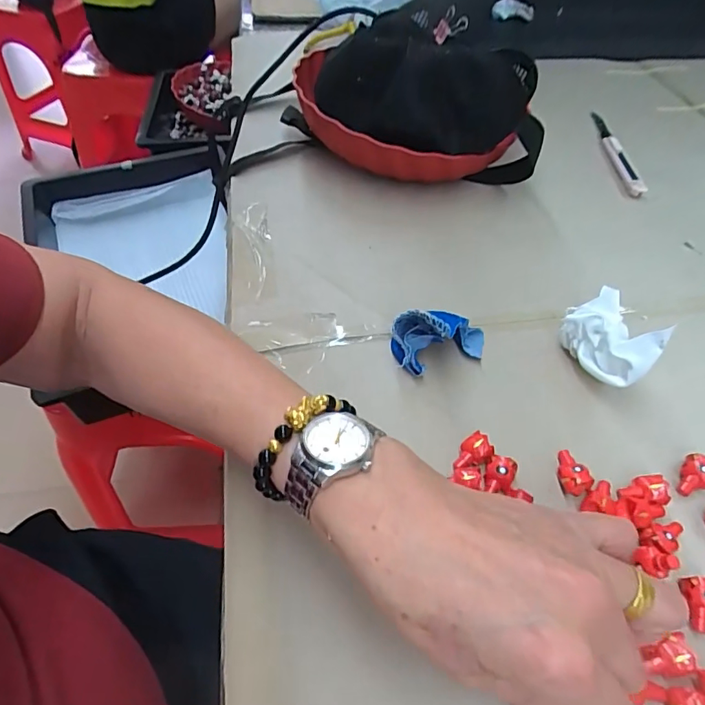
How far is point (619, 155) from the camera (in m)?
0.54
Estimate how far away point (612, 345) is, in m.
0.31
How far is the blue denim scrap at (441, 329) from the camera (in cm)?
33.0
